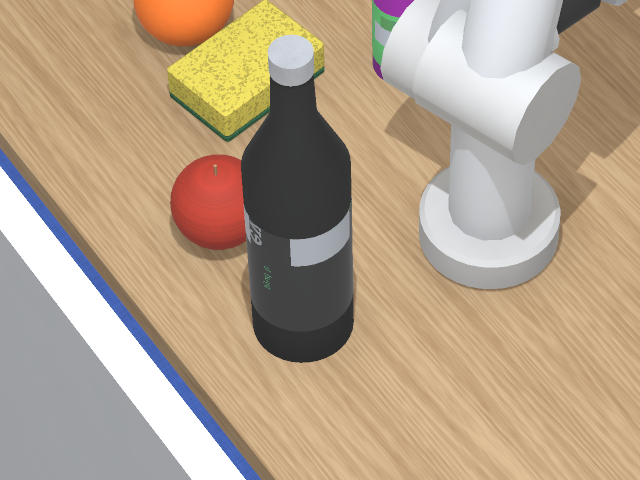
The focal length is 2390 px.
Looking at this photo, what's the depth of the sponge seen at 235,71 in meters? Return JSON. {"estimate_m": 1.90}
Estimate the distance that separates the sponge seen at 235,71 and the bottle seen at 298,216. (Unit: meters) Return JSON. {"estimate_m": 0.30}
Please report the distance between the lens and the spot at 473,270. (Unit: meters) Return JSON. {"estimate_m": 1.79}
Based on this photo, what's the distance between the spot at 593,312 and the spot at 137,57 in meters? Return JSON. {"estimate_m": 0.44}
